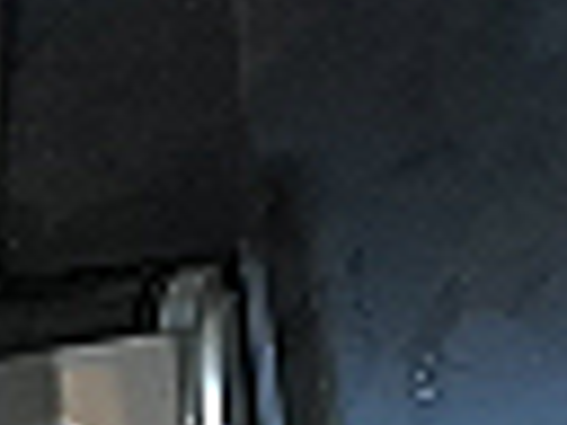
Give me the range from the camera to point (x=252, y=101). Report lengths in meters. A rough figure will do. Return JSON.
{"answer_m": 0.43}

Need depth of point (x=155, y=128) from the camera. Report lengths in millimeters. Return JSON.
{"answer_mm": 475}

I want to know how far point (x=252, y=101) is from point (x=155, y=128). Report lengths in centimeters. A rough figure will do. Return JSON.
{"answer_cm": 7}

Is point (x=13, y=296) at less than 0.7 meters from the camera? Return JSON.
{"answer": true}

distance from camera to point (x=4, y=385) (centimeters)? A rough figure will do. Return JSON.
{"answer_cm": 22}

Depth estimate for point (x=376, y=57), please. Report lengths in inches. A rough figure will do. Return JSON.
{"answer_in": 17}

